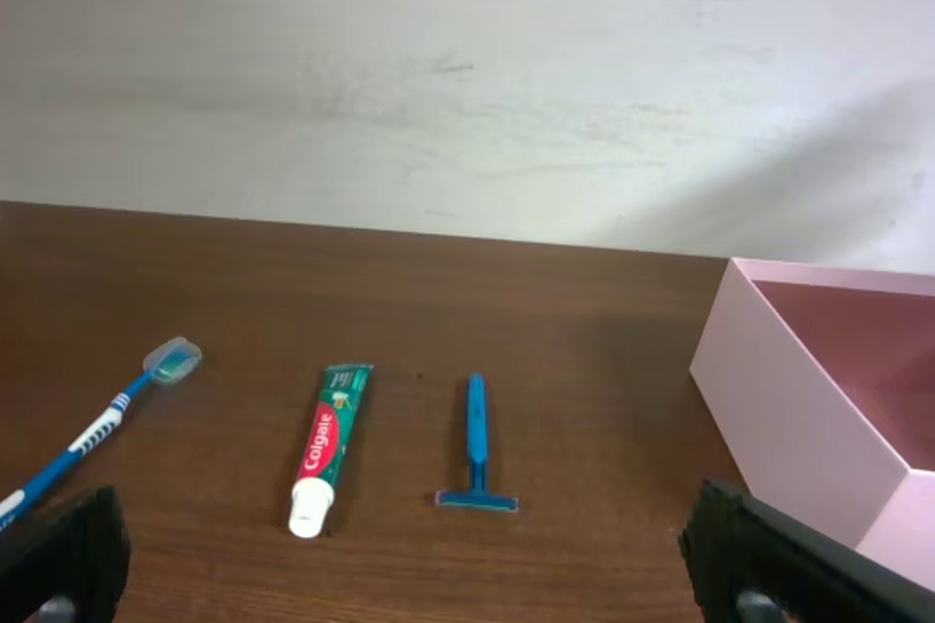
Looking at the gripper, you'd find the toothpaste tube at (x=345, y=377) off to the left in this shot.
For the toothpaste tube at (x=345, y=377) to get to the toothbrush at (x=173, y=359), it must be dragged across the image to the left.
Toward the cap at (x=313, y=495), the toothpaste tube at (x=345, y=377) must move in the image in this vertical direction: down.
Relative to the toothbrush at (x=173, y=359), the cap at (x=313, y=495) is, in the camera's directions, 0.11m to the right, 0.06m down and 0.11m back.
